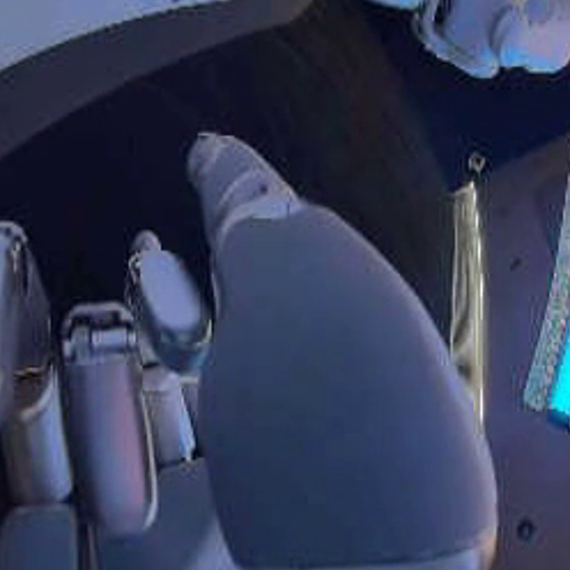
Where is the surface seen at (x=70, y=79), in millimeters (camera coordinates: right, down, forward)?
(-199, -158, 223)

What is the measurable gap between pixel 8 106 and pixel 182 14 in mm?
220

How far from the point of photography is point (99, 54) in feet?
0.769

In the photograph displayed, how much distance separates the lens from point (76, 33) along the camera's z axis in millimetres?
175

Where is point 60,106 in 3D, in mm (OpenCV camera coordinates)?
(-223, -146, 242)

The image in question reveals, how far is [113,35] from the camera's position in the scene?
229 millimetres

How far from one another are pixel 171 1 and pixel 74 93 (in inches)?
4.91

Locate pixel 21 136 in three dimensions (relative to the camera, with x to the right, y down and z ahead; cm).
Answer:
(-24.3, -11.2, 21.0)

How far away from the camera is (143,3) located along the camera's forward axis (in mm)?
216

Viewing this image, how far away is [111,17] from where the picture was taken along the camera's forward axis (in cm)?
19.6

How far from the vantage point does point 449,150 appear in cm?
290.5

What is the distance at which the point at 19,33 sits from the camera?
4.91 inches

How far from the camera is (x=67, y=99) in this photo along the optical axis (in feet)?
0.803

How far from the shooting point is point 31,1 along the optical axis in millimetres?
114
